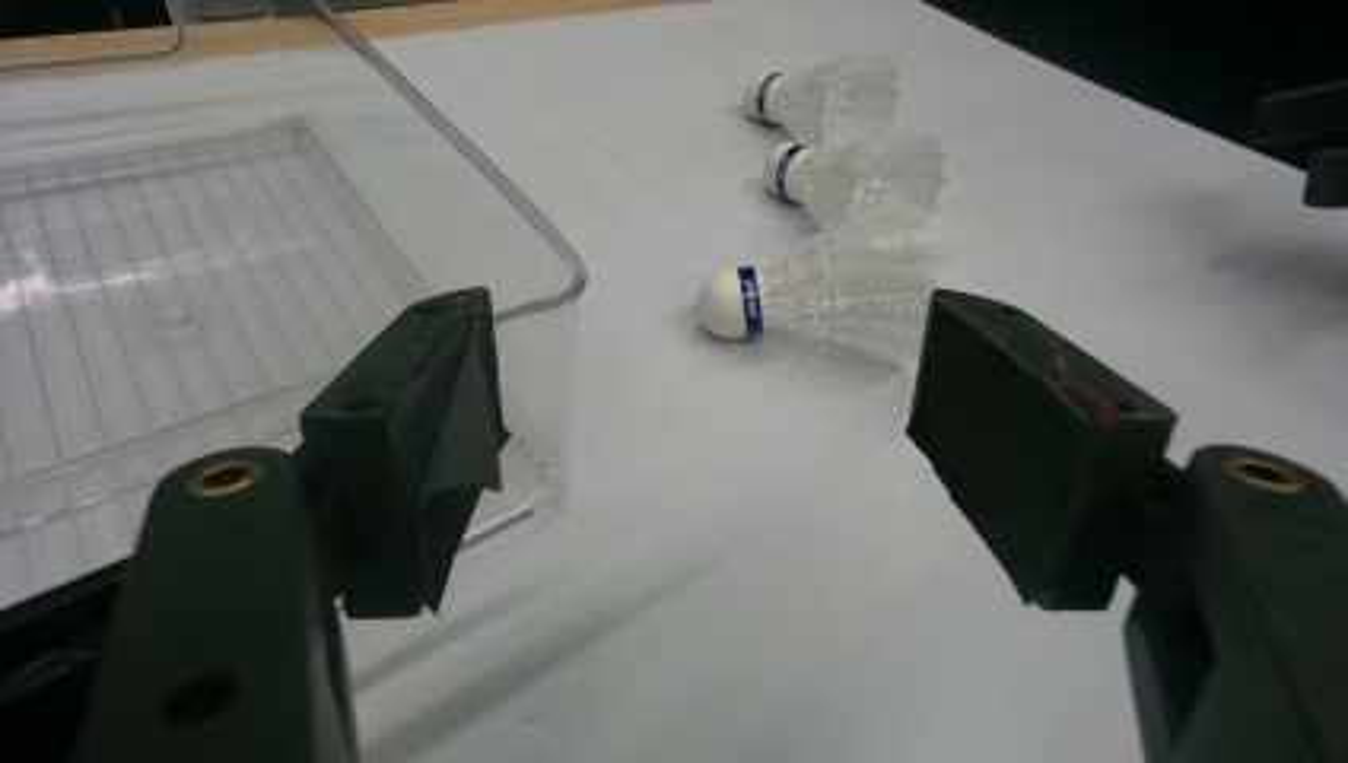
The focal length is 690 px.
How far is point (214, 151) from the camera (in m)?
0.302
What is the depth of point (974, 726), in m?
0.171
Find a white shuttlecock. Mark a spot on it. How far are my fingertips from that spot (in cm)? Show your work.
Where the fingertips would meet: pixel (705, 351), depth ~ 10.8 cm
White shuttlecock: pixel (831, 103), depth ~ 33.6 cm
Ahead = object depth - fingertip depth = 33.6 - 10.8 = 22.8 cm
Right of the fingertips ~ 7.1 cm
Down from the fingertips ~ -13.1 cm
Distance = sqrt(ahead**2 + right**2 + down**2) = sqrt(22.8**2 + 7.1**2 + (-13.1)**2) = 27.2 cm
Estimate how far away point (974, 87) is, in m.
0.481
